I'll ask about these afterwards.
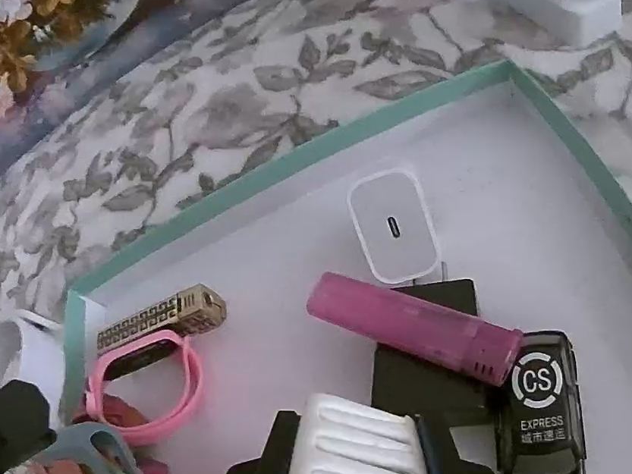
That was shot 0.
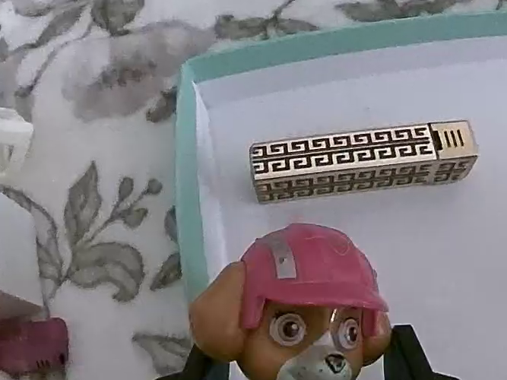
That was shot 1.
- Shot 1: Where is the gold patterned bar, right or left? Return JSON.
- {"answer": "right"}
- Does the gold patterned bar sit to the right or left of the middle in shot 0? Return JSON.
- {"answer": "left"}
